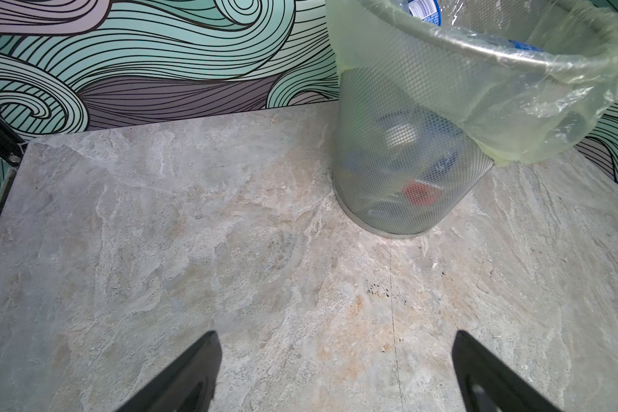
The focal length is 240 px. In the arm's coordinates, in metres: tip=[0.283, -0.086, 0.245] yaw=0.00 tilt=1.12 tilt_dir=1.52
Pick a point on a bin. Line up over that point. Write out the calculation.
Bin: pixel (452, 102)
Going straight down, the gripper lands at: (313, 376)
Gap right in the picture ≈ 0.092 m
Gap up in the picture ≈ 0.161 m
Picture right, in the arm's axes = (cos(yaw), sin(yaw)) = (cos(0.00), sin(0.00)) = (1.000, 0.000)
Picture up, in the arm's axes = (-sin(yaw), cos(yaw)) = (0.000, 1.000)
Move = gap right × picture right + gap up × picture up = 0.092 × (1.000, 0.000) + 0.161 × (0.000, 1.000) = (0.092, 0.161) m
Goal = tip + move = (0.283, -0.086) + (0.092, 0.161) = (0.375, 0.075) m
Distance to move = √(0.092² + 0.161²) = 0.185 m
Lined up before moving (within 0.02 m)? 0.185 ≥ 0.02, so no
